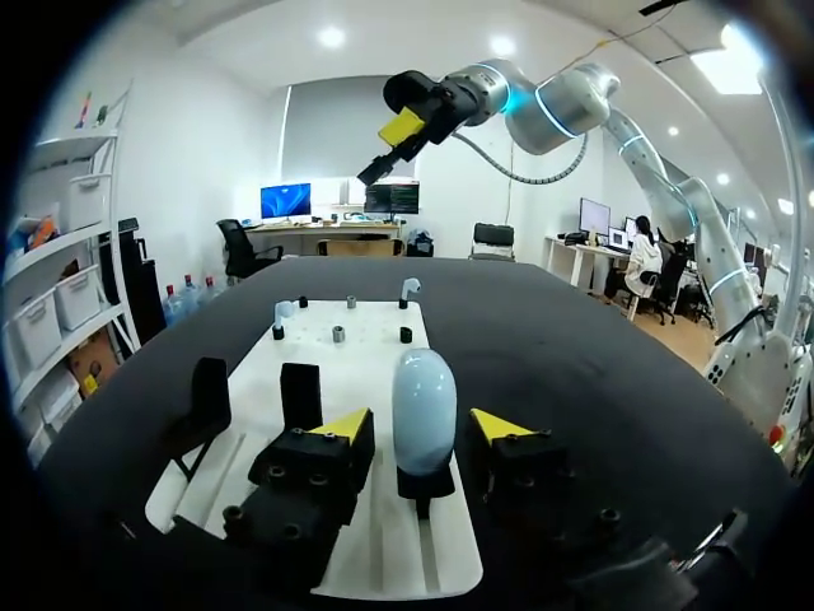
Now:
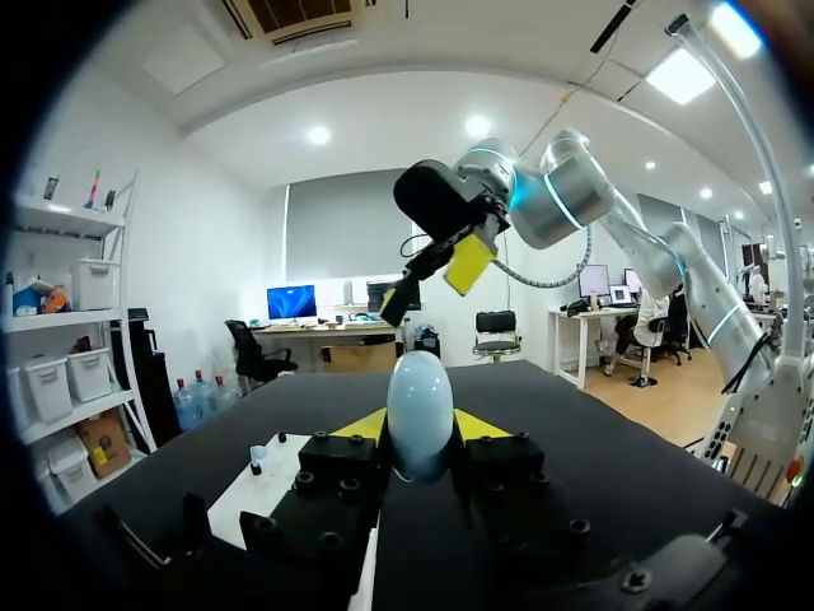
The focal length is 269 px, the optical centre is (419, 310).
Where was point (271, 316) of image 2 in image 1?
[264, 215]
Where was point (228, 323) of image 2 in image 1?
[220, 224]
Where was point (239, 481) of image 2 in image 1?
[256, 350]
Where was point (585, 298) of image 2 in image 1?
[584, 232]
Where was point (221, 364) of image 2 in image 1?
[211, 266]
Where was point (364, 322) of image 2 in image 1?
[359, 221]
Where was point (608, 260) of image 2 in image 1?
[614, 201]
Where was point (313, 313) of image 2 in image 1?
[307, 212]
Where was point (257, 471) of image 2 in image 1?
[278, 336]
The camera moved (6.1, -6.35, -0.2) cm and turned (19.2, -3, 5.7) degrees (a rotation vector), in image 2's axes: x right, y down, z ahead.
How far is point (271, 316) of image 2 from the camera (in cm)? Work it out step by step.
Match in image 1: (264, 215)
Lens distortion: too large to triangulate
Depth by eye ≈ 272.4 cm
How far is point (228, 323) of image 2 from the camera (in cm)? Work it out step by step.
Match in image 1: (220, 224)
Lens distortion: too large to triangulate
Depth by eye ≈ 187.3 cm
